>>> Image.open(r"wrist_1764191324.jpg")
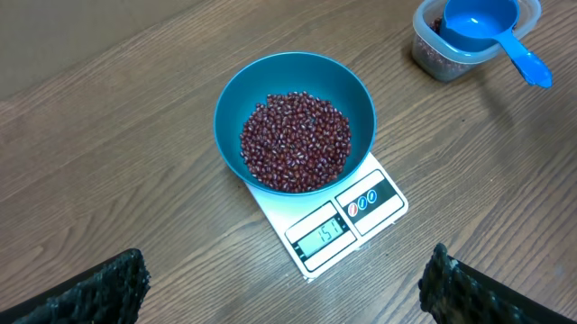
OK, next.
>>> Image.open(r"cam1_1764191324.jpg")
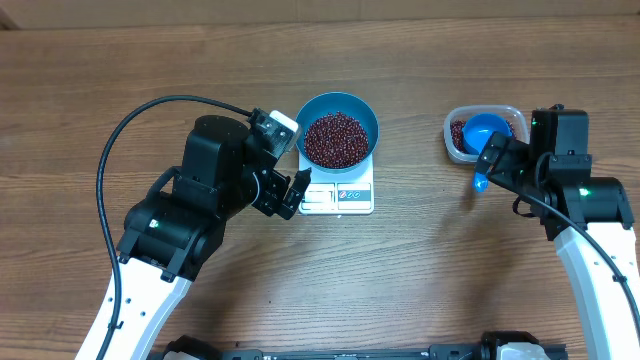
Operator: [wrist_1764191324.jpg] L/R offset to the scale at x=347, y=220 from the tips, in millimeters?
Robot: 68mm to the right
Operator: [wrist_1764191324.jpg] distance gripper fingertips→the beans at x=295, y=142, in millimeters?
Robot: About 254mm
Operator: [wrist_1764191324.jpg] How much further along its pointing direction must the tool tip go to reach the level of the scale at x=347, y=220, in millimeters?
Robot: About 210mm
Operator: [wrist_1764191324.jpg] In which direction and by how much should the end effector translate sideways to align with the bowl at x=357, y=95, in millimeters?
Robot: 76mm to the right
